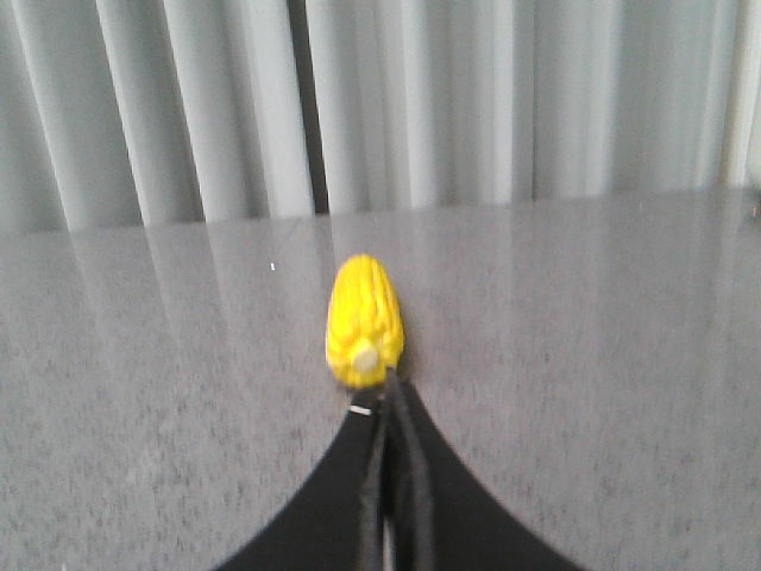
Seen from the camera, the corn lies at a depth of thirty-four centimetres.
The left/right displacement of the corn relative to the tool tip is one centimetre to the left.
